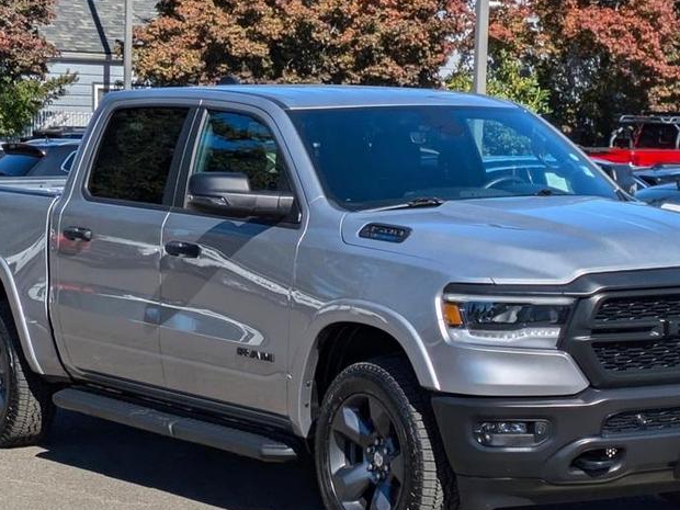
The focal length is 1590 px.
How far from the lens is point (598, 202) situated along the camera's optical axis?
7.26m

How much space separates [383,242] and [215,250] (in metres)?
1.04

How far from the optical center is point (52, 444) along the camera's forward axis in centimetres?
923

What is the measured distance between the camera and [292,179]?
23.4 feet

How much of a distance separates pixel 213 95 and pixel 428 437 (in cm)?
237

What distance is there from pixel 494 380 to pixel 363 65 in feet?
116

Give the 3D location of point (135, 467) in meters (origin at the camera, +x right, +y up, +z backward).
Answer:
(-1.11, -1.15, -8.60)

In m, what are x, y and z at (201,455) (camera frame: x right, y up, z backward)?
(-0.78, -1.13, -8.94)

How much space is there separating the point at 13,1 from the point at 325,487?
34.2 metres

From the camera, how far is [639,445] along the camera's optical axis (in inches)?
240

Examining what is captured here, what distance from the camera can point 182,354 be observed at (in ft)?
24.6

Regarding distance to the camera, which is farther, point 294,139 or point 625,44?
point 625,44

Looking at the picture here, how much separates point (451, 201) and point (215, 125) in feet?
4.47

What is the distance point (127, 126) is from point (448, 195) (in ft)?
6.64

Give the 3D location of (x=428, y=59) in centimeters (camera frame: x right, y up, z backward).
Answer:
(229, 506, -4126)

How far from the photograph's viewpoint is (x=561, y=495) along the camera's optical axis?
6204 millimetres

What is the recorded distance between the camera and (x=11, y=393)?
28.8 feet

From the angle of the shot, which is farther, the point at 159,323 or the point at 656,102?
the point at 656,102

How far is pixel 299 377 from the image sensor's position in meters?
6.88

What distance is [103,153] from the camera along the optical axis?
8.40m

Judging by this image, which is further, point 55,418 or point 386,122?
point 55,418

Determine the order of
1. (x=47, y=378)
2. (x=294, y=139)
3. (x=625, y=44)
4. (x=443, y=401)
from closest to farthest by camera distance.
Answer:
(x=443, y=401) → (x=294, y=139) → (x=47, y=378) → (x=625, y=44)

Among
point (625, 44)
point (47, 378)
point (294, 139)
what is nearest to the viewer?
point (294, 139)
